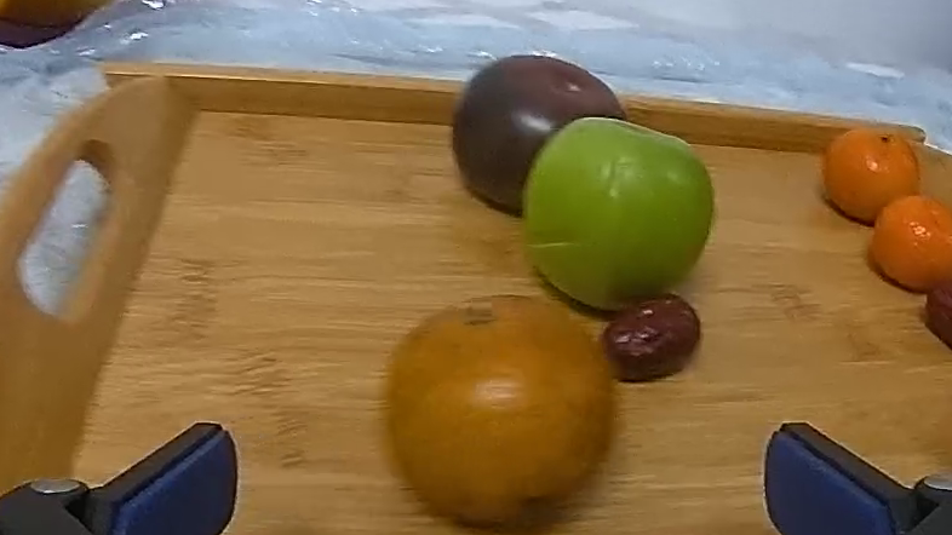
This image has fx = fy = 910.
1. I'm about to grab the orange at x=499, y=414. How wide is it? [millimetres] Leave out the unit.
51
2. The tray at x=62, y=369 or the orange at x=499, y=414, which one's closer?
orange
